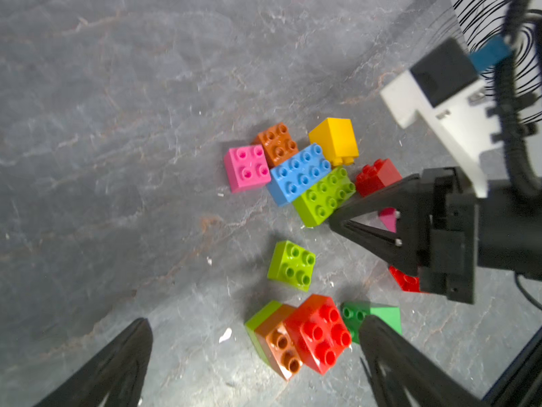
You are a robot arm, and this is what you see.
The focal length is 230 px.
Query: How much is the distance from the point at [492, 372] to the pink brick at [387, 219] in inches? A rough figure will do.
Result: 10in
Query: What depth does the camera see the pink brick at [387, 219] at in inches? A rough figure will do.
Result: 11in
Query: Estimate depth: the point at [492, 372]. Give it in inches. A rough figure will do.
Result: 13in
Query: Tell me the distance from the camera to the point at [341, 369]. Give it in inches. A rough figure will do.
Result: 9in
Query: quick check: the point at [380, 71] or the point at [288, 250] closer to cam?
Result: The point at [288, 250]
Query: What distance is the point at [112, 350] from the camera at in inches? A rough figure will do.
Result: 3in
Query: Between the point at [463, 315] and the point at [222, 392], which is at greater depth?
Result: The point at [463, 315]
